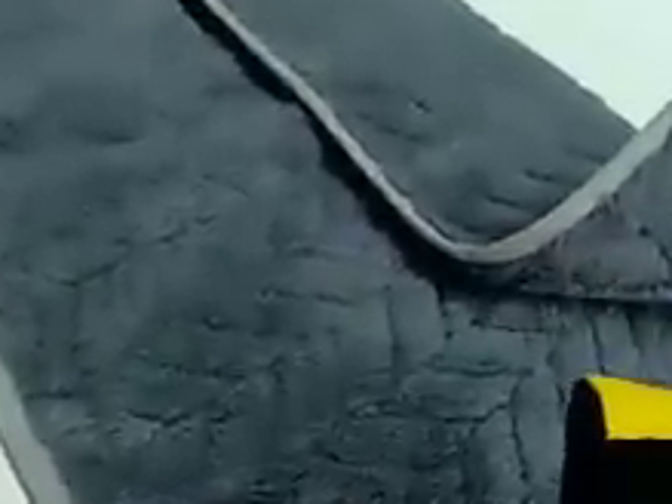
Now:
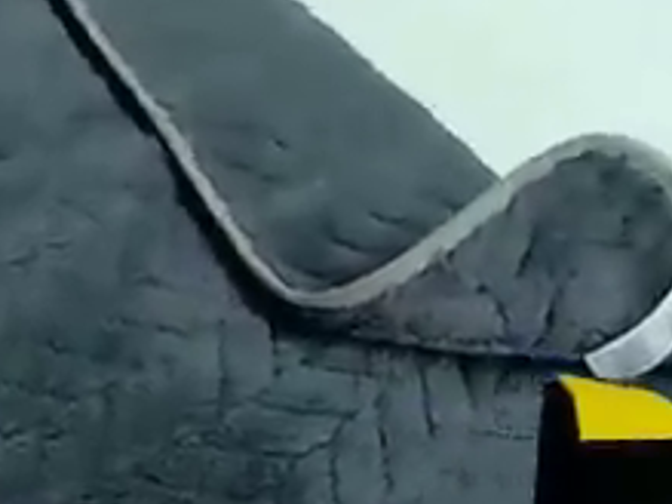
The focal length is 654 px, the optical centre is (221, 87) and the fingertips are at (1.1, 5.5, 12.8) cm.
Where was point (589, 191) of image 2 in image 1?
out of view
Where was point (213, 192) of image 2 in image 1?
[363, 153]
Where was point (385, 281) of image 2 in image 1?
[551, 228]
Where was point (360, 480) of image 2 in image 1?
[542, 440]
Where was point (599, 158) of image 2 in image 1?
out of view
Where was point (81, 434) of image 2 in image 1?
[250, 415]
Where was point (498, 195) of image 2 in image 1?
[653, 133]
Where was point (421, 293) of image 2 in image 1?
[588, 238]
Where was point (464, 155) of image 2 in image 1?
[600, 109]
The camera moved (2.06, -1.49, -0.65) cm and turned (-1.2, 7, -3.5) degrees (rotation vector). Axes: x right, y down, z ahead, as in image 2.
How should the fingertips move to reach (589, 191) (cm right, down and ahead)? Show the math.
In image 1: out of view, so can't triangulate
Estimated depth ~ 15.9 cm
Right of the camera ~ 10.2 cm
Down from the camera ~ 2.9 cm
Offset = (right, down, depth) - fingertips = (10.2, 2.9, 15.9) - (1.1, 5.5, 12.8) = (9.1, -2.6, 3.1) cm
Between the fingers? no
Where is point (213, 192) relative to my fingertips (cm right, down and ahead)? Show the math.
In image 1: (363, 153)
Lens distortion: small
Corrected for the turn = (363, 153) rotated by (1.2, -7, 3.5) degrees = (277, 144)
Disparity in x = 277 - 213 = 64 px
Pixels from centre = 277 - 221 = 56 px
Depth = (focal length * move right - pixels from centre * move ahead) / disparity = (654 * 2.06 - 56 * (-0.65)) / 64 = (1347.24 - (-36.4)) / 64 = 1383.64 / 64 = 21.6 cm
Right of the camera = (x - centre x) * depth / focal length = (213 - 221) * 21.6 / 654 = -0.3 cm
Down from the camera = (y - centre y) * depth / focal length = (192 - 87) * 21.6 / 654 = 3.5 cm
Offset = (right, down, depth) - fingertips = (-0.3, 3.5, 21.6) - (1.1, 5.5, 12.8) = (-1.4, -2.0, 8.8) cm
Between the fingers? no
